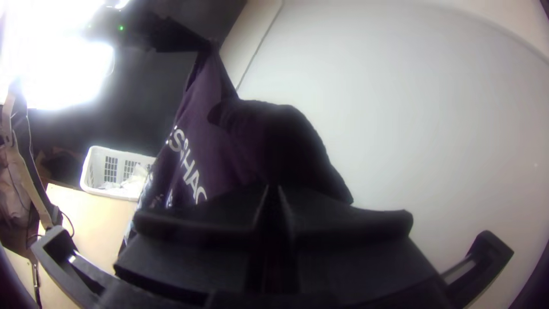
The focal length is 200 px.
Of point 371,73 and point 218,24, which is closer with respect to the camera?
point 371,73

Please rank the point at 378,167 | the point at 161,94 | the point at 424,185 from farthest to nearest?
the point at 161,94, the point at 378,167, the point at 424,185

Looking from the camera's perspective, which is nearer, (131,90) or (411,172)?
(411,172)

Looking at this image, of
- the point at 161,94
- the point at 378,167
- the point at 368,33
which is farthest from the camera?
the point at 161,94

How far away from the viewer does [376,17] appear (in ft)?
1.593

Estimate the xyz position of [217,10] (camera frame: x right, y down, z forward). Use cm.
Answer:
(-43.7, -92.2, 124.4)

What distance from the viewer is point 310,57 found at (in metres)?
0.634

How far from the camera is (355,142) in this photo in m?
0.470

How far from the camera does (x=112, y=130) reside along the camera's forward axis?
116.2cm

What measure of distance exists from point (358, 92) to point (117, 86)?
5.104ft

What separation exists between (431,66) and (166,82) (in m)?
1.585

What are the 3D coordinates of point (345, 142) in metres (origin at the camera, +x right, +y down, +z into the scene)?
(0.182, 0.030, 0.489)

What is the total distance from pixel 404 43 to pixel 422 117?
216mm

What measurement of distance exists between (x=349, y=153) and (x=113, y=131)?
1.626m

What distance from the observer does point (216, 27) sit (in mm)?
1303

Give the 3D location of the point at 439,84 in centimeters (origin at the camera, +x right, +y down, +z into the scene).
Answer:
(39.3, -11.1, 33.7)

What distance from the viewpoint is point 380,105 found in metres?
0.443

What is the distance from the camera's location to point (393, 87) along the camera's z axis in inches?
16.77

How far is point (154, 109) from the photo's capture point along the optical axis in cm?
134.3

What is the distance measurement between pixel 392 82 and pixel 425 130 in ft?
0.496

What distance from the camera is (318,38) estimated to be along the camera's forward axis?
0.627m

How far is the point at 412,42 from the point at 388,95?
0.582ft

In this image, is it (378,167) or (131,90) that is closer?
(378,167)
